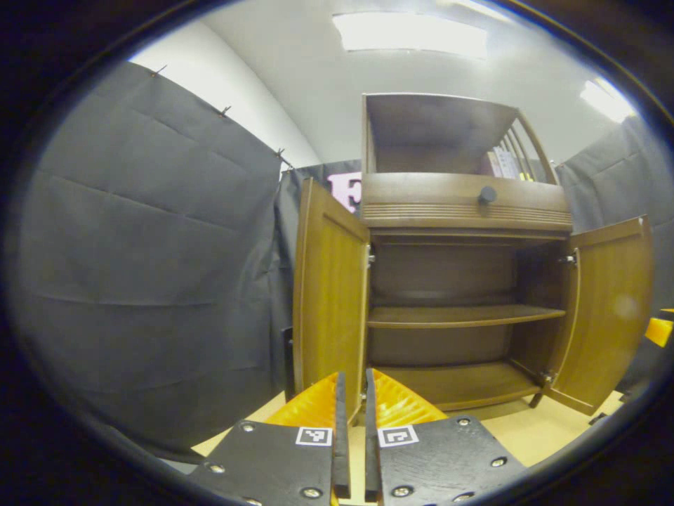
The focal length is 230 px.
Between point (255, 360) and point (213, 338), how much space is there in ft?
1.268

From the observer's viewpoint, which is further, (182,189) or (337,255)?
(182,189)

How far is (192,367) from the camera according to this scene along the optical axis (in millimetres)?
812

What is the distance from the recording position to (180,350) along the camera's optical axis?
785 millimetres

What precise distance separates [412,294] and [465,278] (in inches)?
8.48

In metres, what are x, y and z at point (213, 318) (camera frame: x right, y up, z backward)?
(-0.675, -0.395, -1.042)

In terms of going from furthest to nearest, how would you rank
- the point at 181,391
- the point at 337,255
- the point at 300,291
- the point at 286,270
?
the point at 286,270
the point at 181,391
the point at 337,255
the point at 300,291

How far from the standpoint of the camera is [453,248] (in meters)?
0.770

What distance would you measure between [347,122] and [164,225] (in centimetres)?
268.6

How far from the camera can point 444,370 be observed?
0.675 m

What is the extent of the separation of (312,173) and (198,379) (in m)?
1.756

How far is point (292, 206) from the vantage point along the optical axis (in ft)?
5.842

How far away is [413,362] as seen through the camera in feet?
2.489

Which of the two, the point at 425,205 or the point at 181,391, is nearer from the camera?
the point at 425,205

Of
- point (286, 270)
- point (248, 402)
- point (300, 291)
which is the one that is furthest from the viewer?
point (286, 270)

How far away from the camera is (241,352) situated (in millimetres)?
1163

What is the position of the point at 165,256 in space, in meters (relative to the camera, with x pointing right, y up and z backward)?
(-0.794, -0.013, -0.819)

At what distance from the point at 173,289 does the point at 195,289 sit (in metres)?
0.141

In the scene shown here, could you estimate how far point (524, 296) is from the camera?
58.6 cm

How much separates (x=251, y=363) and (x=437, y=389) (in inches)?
44.80

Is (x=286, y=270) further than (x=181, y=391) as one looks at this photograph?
Yes

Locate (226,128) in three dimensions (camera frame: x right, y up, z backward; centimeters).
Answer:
(-74.9, 94.0, -115.8)

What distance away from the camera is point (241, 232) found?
1358 millimetres
